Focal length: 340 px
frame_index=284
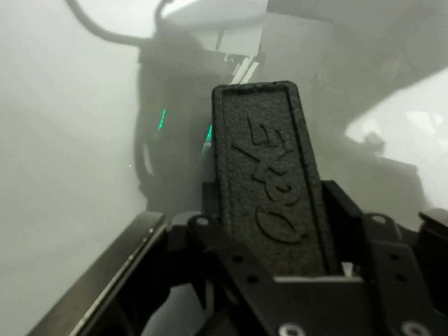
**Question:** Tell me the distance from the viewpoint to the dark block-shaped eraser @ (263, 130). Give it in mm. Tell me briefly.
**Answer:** I'd say 175 millimetres.

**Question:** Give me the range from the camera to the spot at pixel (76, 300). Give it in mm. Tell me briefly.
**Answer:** Somewhere near 83 millimetres.

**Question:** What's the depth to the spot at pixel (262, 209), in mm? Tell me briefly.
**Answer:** Close to 151 millimetres.

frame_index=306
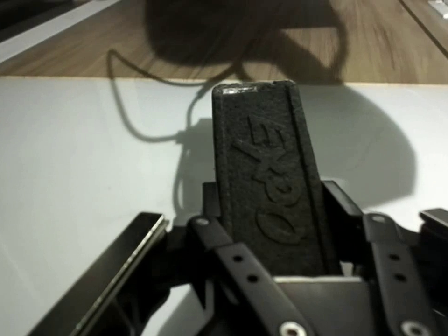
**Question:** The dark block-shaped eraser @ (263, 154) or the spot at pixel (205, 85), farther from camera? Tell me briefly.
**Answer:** Farther: the spot at pixel (205, 85)

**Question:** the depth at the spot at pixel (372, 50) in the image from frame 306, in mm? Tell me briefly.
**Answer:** Roughly 655 millimetres from the viewpoint.

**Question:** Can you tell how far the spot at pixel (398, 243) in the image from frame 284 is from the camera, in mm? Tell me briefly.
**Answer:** About 106 millimetres from the camera.

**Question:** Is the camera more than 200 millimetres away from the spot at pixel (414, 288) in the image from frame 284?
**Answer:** No.

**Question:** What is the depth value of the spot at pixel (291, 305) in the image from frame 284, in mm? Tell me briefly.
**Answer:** Its depth is about 76 millimetres.

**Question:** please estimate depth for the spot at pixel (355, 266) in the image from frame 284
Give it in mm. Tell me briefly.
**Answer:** Estimated at 130 millimetres.

